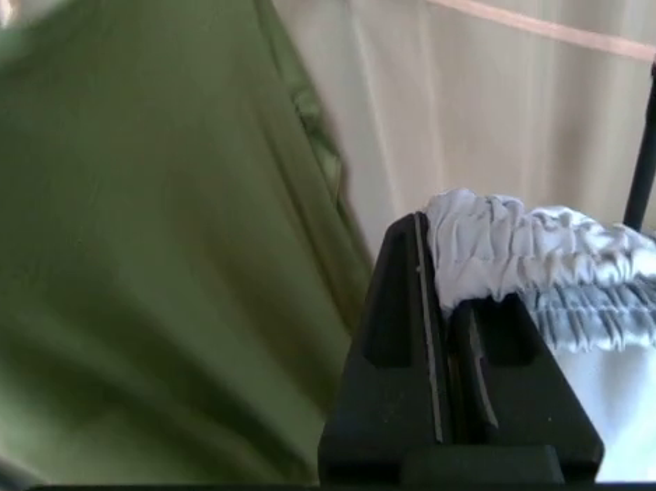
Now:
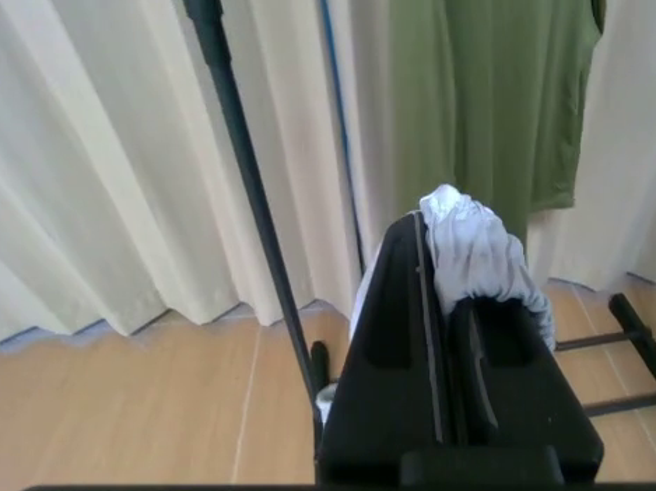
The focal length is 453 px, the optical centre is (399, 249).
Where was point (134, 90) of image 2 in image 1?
out of view
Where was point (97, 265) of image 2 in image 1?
out of view
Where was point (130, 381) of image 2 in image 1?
out of view
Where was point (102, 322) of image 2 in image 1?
out of view
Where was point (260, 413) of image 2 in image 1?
out of view
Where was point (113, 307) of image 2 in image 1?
out of view
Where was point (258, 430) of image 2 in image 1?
out of view
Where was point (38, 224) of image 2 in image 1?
out of view
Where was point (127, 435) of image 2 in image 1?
out of view
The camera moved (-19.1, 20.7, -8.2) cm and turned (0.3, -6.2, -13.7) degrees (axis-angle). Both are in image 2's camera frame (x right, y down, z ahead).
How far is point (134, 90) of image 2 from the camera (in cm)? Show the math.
Match in image 1: out of view, so can't triangulate
Estimated depth ≈ 74.2 cm
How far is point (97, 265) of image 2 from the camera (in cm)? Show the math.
Match in image 1: out of view, so can't triangulate
Estimated depth ≈ 96.3 cm
